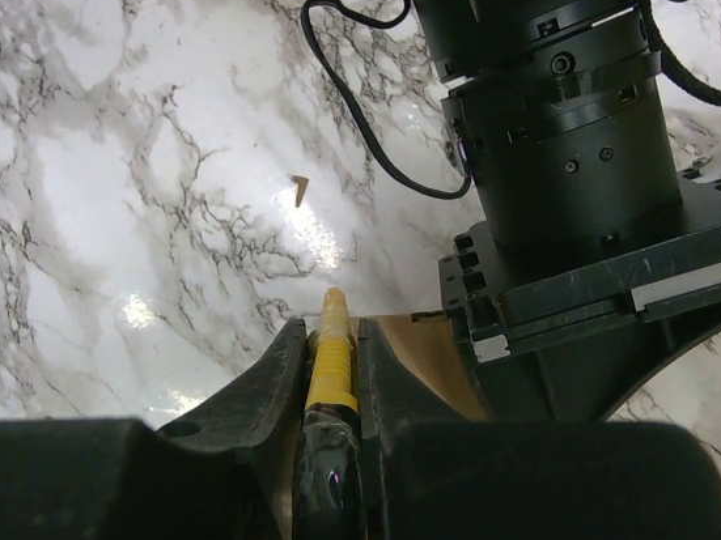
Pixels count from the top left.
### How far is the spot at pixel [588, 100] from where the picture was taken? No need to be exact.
13 cm

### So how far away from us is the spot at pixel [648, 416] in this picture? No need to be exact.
26 cm

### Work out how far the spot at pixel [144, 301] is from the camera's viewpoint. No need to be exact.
28 cm

